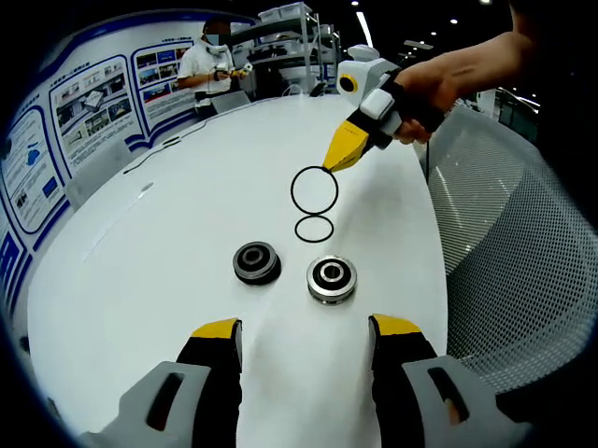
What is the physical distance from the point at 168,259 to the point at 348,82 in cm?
31.6

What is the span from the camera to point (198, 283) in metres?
0.18

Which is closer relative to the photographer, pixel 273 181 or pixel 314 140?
pixel 273 181

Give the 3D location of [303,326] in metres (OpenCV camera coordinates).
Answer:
(0.001, 0.078, 0.145)

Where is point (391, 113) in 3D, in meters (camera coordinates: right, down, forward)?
(0.086, -0.112, 0.155)

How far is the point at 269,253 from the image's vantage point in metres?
0.18

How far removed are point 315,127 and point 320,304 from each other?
519 mm

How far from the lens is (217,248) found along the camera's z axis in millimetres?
214

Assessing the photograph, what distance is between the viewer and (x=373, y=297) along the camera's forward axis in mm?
157

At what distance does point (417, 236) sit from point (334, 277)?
119 mm

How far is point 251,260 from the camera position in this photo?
0.17m

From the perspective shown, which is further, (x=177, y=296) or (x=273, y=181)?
(x=273, y=181)

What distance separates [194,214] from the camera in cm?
26.8

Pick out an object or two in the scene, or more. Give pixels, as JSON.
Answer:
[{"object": "thin black rubber ring", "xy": [295, 189]}, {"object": "person", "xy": [213, 56]}]

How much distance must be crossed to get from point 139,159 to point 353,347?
106.9 centimetres

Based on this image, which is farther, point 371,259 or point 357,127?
point 371,259

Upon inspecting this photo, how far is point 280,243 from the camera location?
212 millimetres

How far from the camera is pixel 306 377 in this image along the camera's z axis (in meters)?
0.11
